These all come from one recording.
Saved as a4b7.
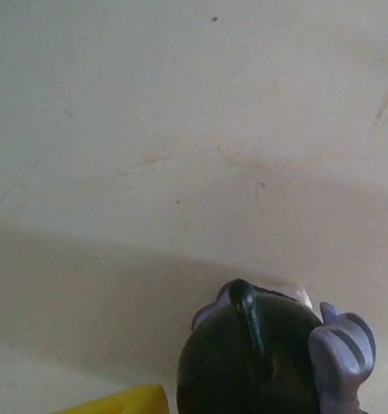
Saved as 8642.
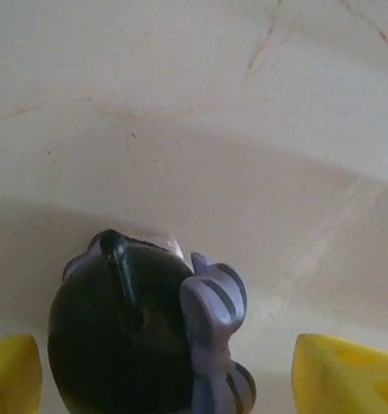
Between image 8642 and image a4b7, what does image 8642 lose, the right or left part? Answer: Left.
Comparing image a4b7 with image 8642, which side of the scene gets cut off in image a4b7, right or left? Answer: Right.
